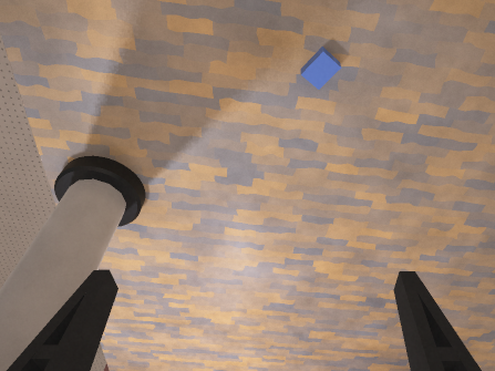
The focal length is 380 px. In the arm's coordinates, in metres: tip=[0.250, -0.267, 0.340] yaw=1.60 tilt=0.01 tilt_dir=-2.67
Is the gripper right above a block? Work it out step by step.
Block: at (320, 68)
Going straight down, the gripper lands at: (277, 22)
Offset right in the picture ≈ 0.036 m
Offset up in the picture ≈ -0.034 m
Picture right, in the arm's axes = (cos(yaw), sin(yaw)) = (cos(1.60), sin(1.60)) = (-0.029, 1.000)
Picture up, in the arm's axes = (-sin(yaw), cos(yaw)) = (-1.000, -0.029)
Move = offset right * picture right + offset up * picture up = 0.036 * (-0.029, 1.000) + (-0.034) * (-1.000, -0.029) = (0.033, 0.037) m
Goal = tip + move = (0.250, -0.267) + (0.033, 0.037) = (0.283, -0.230) m
Length of the move = sqrt(0.033^2 + 0.037^2) = 0.050 m
Lined up (within 0.02 m)? 0.050 >= 0.02, so no
